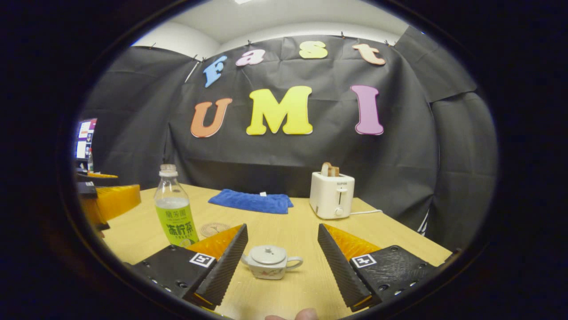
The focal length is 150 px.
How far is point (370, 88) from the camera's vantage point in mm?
558

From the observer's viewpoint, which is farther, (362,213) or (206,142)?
(206,142)

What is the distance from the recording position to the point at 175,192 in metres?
0.162

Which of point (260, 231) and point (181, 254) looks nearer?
point (181, 254)

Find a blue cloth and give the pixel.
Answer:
(250,202)

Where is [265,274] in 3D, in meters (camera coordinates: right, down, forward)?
(-0.025, 0.171, 0.167)

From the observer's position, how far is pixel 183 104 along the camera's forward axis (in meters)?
0.917

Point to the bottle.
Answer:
[175, 213]

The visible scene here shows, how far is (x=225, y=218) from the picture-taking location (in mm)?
432

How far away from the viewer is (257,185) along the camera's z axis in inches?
30.87

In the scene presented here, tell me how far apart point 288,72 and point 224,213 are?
93.7 cm

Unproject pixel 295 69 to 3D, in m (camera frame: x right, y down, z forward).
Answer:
(0.080, -0.743, 0.691)

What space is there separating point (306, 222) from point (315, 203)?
112mm

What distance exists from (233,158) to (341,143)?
585 millimetres

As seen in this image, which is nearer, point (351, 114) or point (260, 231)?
point (260, 231)

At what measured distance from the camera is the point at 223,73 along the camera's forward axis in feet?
2.714

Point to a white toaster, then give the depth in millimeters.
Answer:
(332,195), 450 millimeters

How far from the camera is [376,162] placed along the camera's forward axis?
24.63 inches

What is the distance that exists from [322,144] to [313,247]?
533mm

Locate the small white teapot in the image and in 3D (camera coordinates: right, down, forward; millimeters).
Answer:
[270, 262], at (-16, 136, 163)

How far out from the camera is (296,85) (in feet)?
2.273
